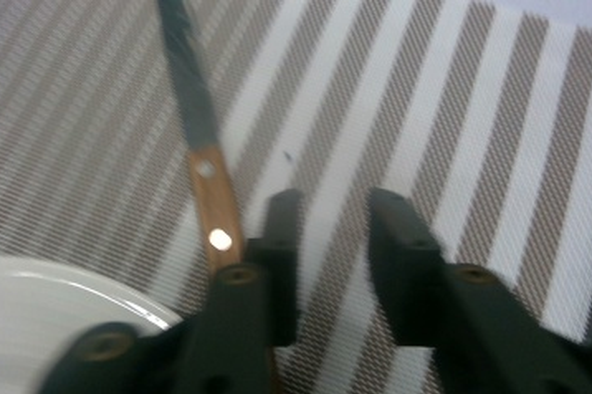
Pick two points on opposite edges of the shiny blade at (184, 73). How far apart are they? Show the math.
Real size ≈ 1.3 cm
Opposite edges: (170, 77), (199, 70)
Apparent size = √((199 - 170)² + (77 - 70)²) = 30 px
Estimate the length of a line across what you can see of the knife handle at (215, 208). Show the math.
Real size ≈ 1.3 cm
Opposite edges: (199, 212), (234, 205)
Apparent size = √((234 - 199)² + (212 - 205)²) = 36 px
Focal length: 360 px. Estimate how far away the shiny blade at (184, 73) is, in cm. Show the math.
Distance = focal length × real size / apparent size = 360 × 1.3 / 30 = 15.6 cm
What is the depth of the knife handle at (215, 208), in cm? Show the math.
Distance = focal length × real size / apparent size = 360 × 1.3 / 36 = 13.0 cm
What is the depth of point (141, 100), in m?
0.152
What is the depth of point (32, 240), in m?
0.139
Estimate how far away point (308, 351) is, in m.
0.126
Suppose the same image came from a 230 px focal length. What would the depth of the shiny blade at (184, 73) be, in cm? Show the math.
Distance = focal length × real size / apparent size = 230 × 1.3 / 30 = 10.0 cm
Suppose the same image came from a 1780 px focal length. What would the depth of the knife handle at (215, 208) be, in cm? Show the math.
Distance = focal length × real size / apparent size = 1780 × 1.3 / 36 = 64.3 cm
